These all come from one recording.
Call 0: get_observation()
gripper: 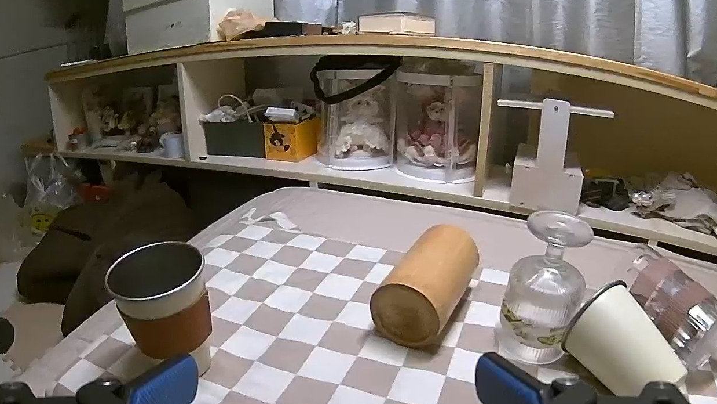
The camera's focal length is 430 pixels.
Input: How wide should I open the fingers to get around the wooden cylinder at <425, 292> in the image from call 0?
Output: Approximately 6.6 centimeters
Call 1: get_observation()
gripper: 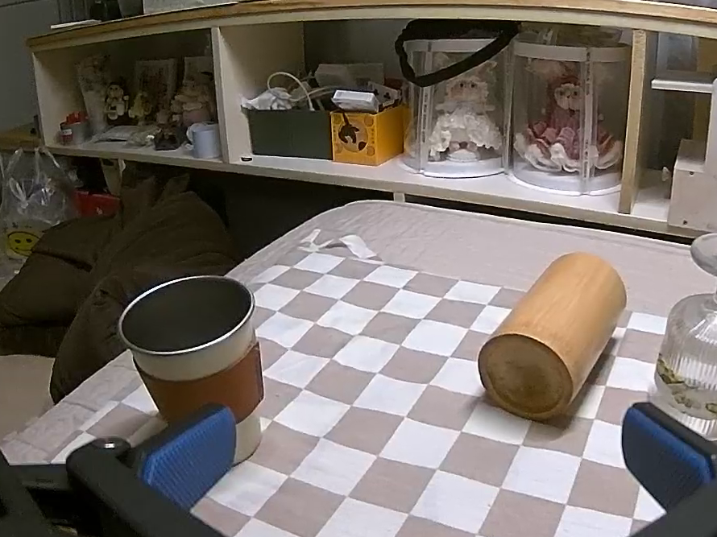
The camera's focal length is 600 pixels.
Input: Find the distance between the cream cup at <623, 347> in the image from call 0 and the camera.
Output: Approximately 28.2 centimeters
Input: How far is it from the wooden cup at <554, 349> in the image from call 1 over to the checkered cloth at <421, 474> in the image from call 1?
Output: Approximately 11.0 centimeters
